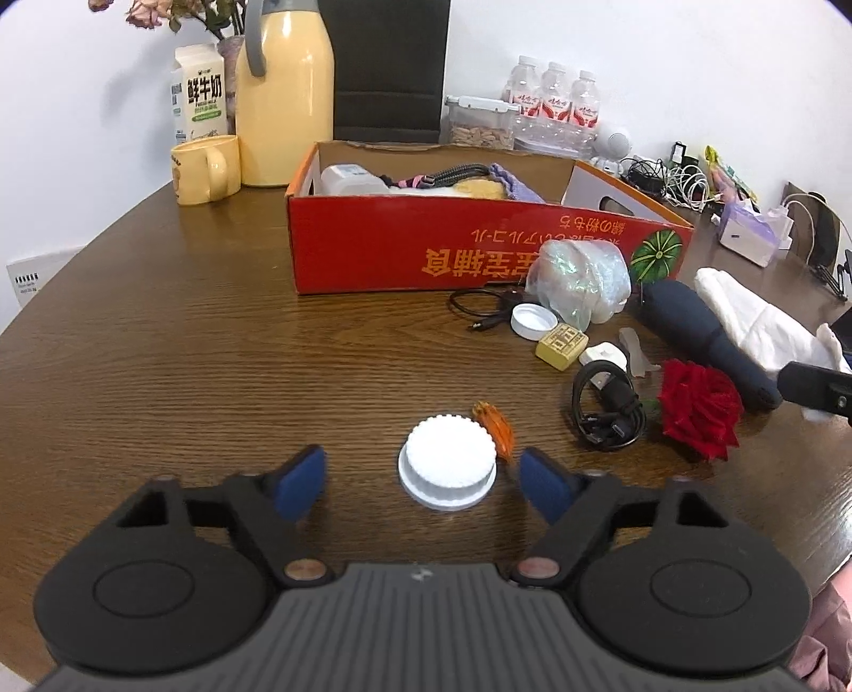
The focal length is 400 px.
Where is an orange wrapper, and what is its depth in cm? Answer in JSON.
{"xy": [496, 426], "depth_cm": 17.5}
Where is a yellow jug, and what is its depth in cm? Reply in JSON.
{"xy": [285, 96], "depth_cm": 40.1}
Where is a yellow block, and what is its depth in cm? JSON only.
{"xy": [562, 346], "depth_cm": 22.2}
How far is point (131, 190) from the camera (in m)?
0.638
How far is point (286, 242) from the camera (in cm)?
33.1
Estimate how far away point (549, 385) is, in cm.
21.4
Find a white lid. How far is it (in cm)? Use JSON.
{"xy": [533, 320], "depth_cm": 24.5}
